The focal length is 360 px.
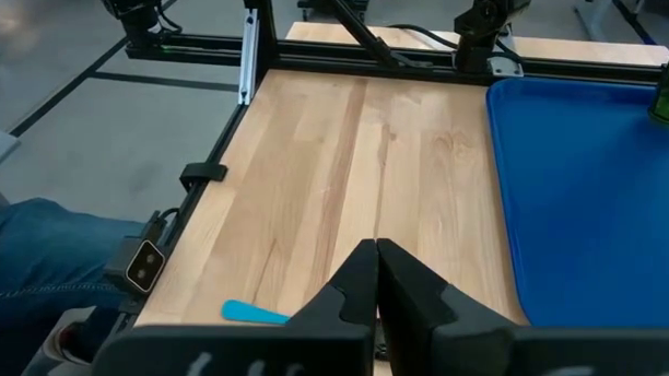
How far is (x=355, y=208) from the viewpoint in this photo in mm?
436

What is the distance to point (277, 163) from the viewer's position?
49.0 centimetres

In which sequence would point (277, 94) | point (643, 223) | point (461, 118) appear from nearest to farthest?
point (643, 223) < point (461, 118) < point (277, 94)

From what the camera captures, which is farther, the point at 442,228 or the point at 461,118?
the point at 461,118

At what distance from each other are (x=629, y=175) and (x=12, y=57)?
3385 millimetres

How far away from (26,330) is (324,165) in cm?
68.5

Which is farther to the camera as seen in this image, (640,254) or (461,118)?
(461,118)

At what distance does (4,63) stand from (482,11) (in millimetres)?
3124

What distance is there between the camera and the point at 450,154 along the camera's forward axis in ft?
1.606

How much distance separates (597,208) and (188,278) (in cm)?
48.2

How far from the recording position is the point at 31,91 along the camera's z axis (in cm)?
216.8

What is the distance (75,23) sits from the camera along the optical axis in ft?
9.083

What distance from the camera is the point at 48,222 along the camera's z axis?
673mm

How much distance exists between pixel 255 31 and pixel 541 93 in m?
0.469

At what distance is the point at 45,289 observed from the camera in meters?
0.627

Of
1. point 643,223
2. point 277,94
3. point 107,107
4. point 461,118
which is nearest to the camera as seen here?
point 643,223

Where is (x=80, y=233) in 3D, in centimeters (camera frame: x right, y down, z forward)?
(-47.9, 8.5, 66.5)

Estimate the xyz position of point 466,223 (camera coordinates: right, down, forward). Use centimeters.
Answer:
(15.5, 4.2, 41.6)

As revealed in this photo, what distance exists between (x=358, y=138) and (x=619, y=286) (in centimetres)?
35.1

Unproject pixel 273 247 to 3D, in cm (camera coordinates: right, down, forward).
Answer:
(-6.9, 6.8, 40.3)

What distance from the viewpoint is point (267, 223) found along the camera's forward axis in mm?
425

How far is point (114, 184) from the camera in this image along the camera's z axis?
161.0 cm

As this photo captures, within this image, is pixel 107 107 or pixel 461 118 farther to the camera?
pixel 107 107
